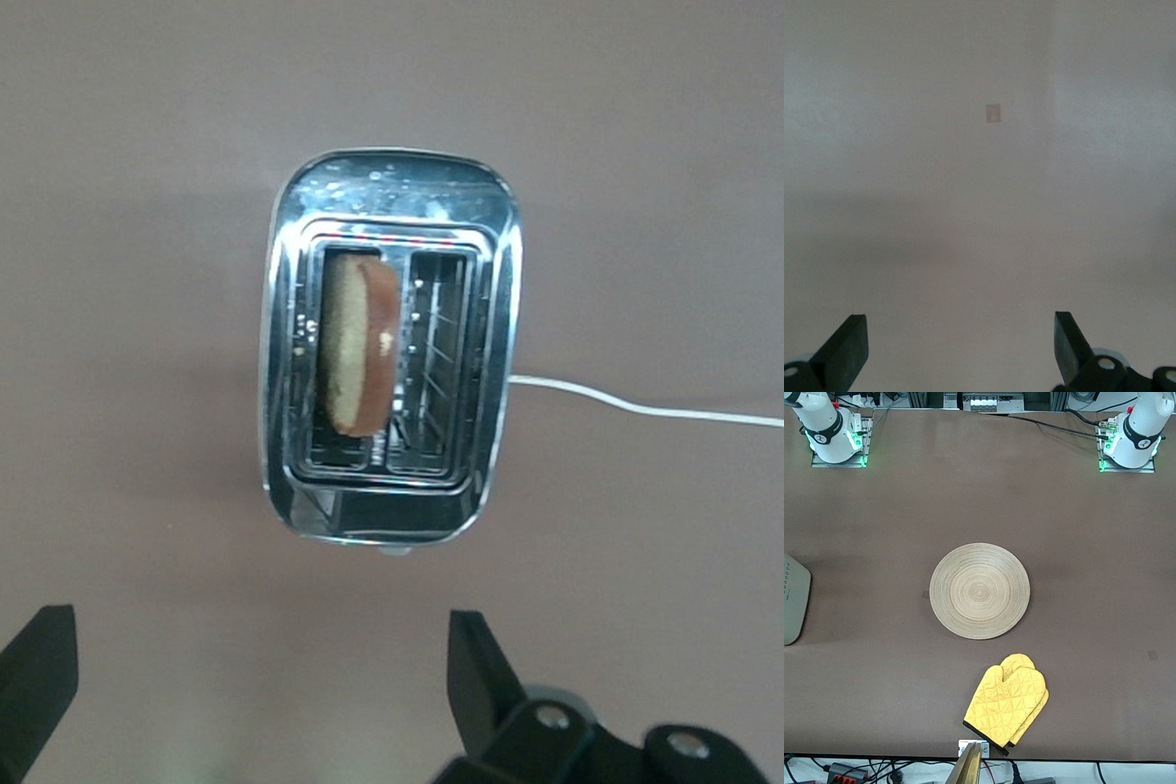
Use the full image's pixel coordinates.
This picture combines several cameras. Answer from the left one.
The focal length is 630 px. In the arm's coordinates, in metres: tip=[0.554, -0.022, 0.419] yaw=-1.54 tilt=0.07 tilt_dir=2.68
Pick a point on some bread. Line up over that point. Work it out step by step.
Bread: pixel (363, 343)
Spot straight below the gripper: (303, 420)
Offset right in the picture: about 0.035 m
Offset up in the picture: about 0.054 m
Picture right, in the arm's axes = (cos(yaw), sin(yaw)) = (cos(-1.54), sin(-1.54)) = (0.031, -1.000)
Picture up, in the arm's axes = (-sin(yaw), cos(yaw)) = (1.000, 0.031)
Move = offset right * picture right + offset up * picture up = 0.035 * (0.031, -1.000) + 0.054 * (1.000, 0.031) = (0.055, -0.033) m
Goal = tip + move = (0.554, -0.022) + (0.055, -0.033) = (0.609, -0.055) m
Length of the move = sqrt(0.055^2 + (-0.033)^2) = 0.064 m
Lined up to begin with (within 0.02 m)? 0.064 >= 0.02, so no
